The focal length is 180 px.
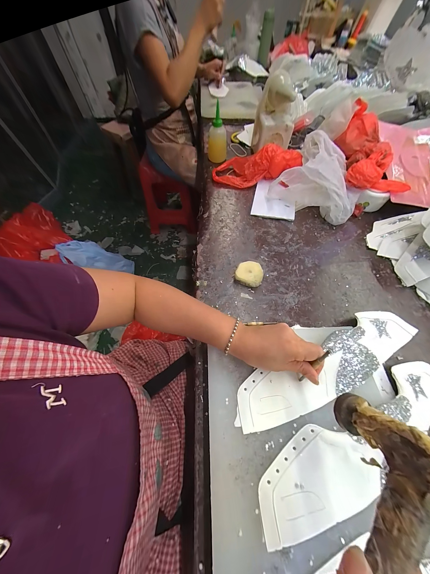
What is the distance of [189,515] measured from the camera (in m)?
0.347

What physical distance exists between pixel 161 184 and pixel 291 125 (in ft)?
2.780

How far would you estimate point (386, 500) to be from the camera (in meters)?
0.128

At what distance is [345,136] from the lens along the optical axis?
55.1 cm

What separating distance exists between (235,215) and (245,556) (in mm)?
625

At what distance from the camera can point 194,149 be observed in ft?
3.208

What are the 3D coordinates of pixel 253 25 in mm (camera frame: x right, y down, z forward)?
(229, -1550, 1085)

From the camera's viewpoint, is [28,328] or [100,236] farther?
[100,236]

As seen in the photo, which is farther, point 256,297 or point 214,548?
point 256,297

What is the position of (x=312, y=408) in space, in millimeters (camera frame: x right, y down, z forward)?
(146, 182, 275)

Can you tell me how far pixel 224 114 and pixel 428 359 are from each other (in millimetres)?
1172

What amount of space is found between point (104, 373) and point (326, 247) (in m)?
0.557

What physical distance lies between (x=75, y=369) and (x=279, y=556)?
0.315 metres

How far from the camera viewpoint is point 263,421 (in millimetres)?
266

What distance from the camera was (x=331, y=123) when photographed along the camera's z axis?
563 millimetres

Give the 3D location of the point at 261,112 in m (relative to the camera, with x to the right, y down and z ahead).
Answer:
(0.149, -0.561, 0.589)

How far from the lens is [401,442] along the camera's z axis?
0.130 meters

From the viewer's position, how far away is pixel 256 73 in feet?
3.718

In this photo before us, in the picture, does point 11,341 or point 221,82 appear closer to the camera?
point 11,341

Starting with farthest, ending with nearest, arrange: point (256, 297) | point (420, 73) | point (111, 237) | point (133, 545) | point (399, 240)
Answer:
point (111, 237) > point (420, 73) > point (399, 240) > point (256, 297) > point (133, 545)

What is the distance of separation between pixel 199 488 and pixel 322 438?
19.3 centimetres

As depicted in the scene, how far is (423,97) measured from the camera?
0.604 meters

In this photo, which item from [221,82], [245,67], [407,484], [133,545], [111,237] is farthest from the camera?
[111,237]
